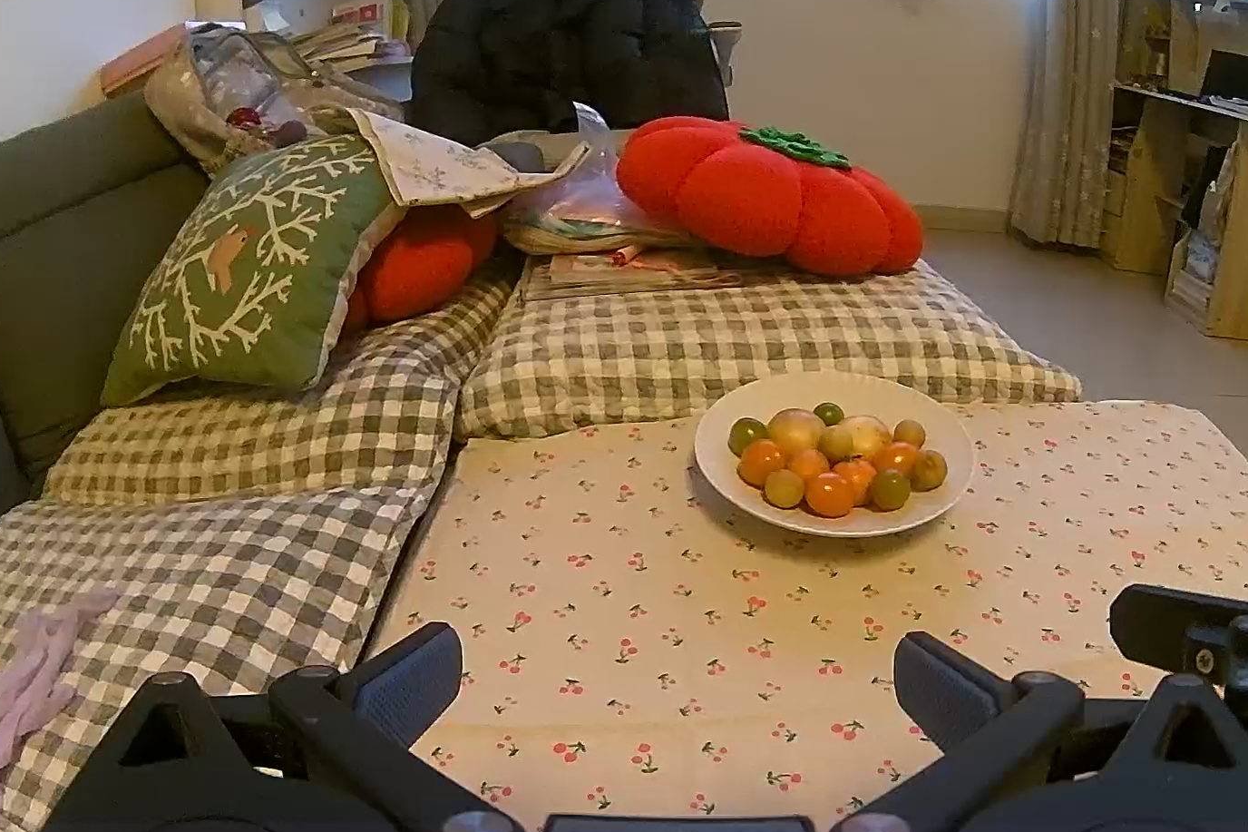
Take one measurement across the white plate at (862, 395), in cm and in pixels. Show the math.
True size ≈ 21.2 cm
Edges: (694, 441), (973, 467)
Size in pixels = √((973 − 694)² + (467 − 441)²) = 280 px
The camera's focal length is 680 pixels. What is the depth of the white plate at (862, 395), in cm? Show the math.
Distance from the camera = focal length × true size ÷ size in pixels = 680 × 21.2 ÷ 280 = 51.5 cm
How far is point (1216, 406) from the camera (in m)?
1.29
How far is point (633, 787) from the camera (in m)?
0.33
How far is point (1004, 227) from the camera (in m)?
2.36
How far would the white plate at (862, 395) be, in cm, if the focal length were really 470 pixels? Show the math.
Distance from the camera = focal length × true size ÷ size in pixels = 470 × 21.2 ÷ 280 = 35.6 cm
